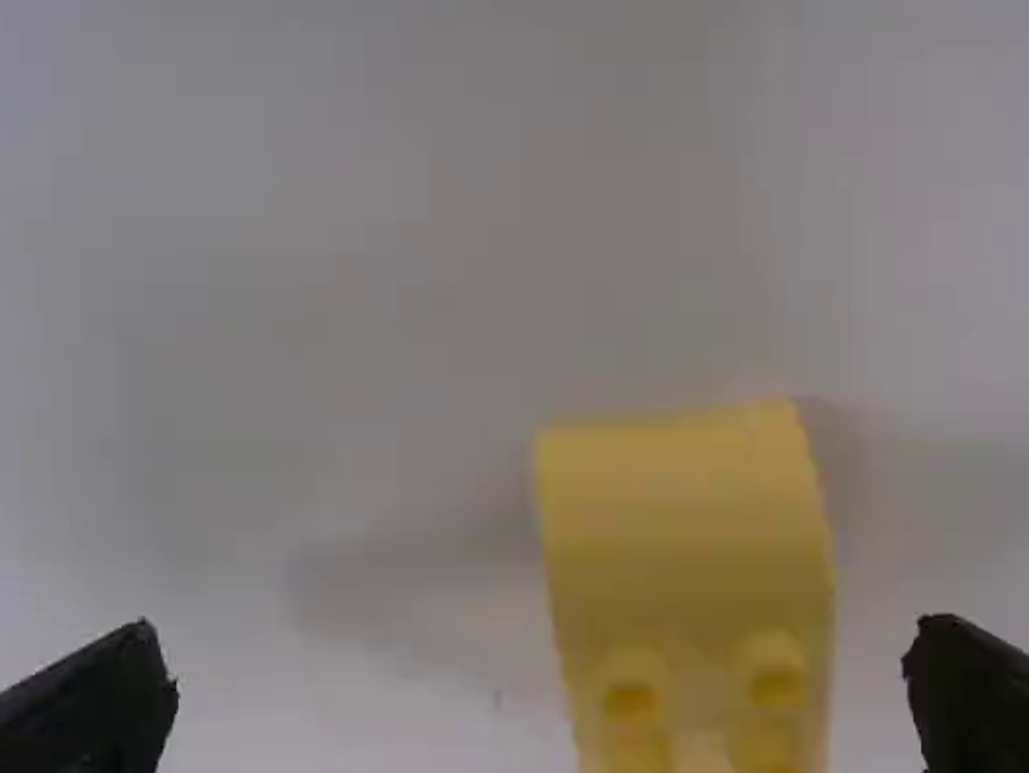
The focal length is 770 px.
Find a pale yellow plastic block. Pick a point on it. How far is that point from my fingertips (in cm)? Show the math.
Where the fingertips would meet: pixel (541, 662), depth ≈ 9.5 cm
Pale yellow plastic block: pixel (671, 719), depth ≈ 8.6 cm
Ahead = object depth − fingertip depth = 8.6 − 9.5 = -0.9 cm
Right of the fingertips ≈ 1.4 cm
Down from the fingertips ≈ 0.3 cm
Distance = √(ahead² + right² + down²) = √((-0.9)² + 1.4² + 0.3²) = 1.7 cm
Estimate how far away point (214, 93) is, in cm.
8.5
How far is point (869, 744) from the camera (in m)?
0.134
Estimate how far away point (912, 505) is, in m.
0.110
